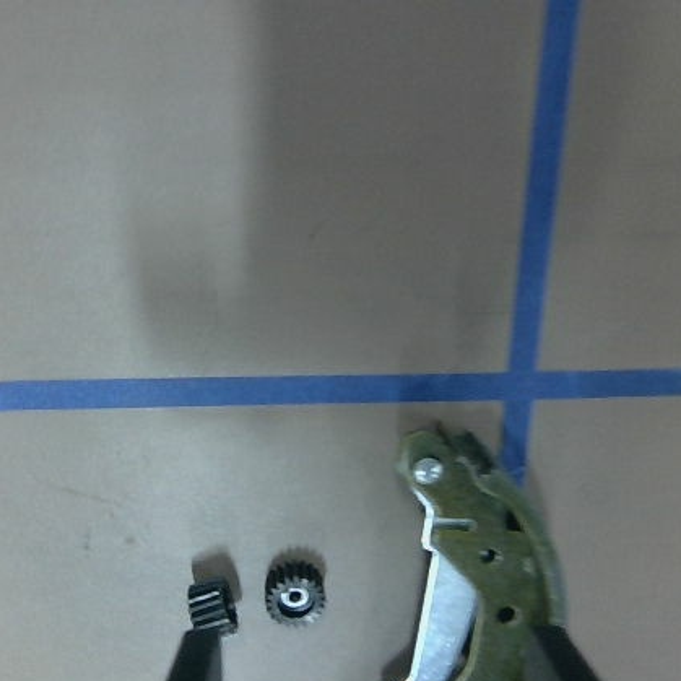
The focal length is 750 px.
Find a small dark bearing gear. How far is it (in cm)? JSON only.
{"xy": [296, 600], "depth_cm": 26.4}
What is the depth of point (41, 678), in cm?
27.3
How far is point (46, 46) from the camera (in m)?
0.200
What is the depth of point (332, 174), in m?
0.220
